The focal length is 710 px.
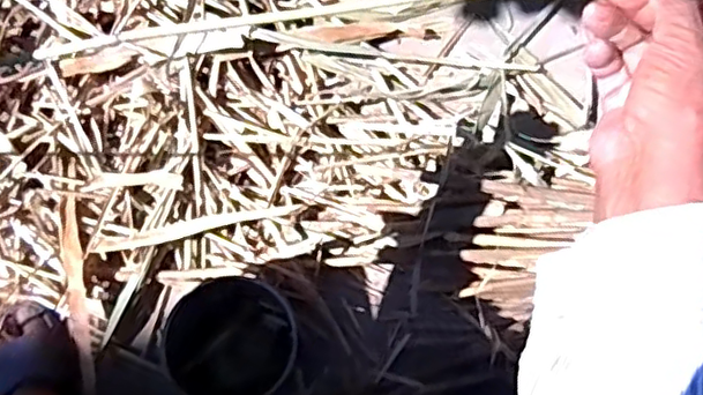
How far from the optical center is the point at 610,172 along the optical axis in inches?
14.26

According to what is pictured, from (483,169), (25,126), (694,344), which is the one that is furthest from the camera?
(25,126)

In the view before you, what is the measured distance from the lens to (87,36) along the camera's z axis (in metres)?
1.012

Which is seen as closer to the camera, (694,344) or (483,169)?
(694,344)

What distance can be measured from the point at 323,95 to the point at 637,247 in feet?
2.352

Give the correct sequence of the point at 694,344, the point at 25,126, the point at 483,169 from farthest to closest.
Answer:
the point at 25,126
the point at 483,169
the point at 694,344

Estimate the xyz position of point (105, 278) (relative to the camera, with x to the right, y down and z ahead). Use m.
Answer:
(-0.331, 0.110, 0.954)

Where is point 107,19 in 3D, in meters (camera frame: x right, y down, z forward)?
(-0.344, -0.251, 1.013)

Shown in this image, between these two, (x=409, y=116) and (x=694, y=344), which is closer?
(x=694, y=344)

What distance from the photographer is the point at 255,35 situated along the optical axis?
1017 mm

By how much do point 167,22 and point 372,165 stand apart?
353 mm

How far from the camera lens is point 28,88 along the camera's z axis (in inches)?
39.69

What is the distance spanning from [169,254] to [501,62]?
1.771 feet

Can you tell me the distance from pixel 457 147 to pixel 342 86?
0.723 feet

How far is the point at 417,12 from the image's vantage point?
109.2cm

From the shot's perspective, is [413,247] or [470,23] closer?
[413,247]

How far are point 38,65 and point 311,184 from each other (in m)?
0.425

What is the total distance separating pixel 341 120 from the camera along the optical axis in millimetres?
992

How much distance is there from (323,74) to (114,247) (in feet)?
1.243

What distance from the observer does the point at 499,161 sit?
0.872 m

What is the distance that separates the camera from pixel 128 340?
3.042 ft

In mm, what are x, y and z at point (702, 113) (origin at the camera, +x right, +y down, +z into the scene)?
(166, -40, 334)

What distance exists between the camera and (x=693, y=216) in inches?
12.94
